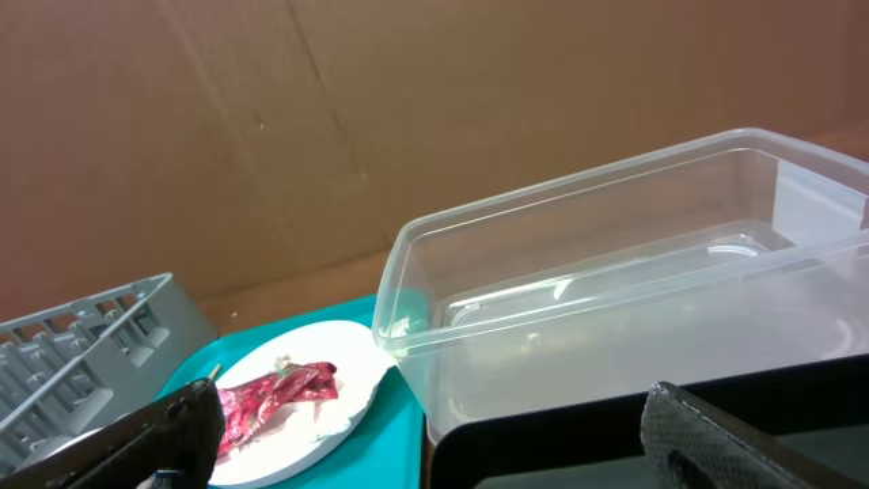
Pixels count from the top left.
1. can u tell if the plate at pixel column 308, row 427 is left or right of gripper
I'd say left.
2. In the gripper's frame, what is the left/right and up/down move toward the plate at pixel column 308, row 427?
Go 10.0 cm left and 21.4 cm down.
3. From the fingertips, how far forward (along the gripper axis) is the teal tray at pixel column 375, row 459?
Still 15.4 cm.
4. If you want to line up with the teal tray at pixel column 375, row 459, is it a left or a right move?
It's left for the teal tray at pixel column 375, row 459.
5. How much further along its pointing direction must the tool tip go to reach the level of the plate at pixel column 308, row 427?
19.0 cm along the approach axis.
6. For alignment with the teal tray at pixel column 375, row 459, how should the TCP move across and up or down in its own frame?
It's 4.1 cm left and 20.7 cm down.
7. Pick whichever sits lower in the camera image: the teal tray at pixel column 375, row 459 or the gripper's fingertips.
In the camera image, the teal tray at pixel column 375, row 459 appears lower than the gripper's fingertips.
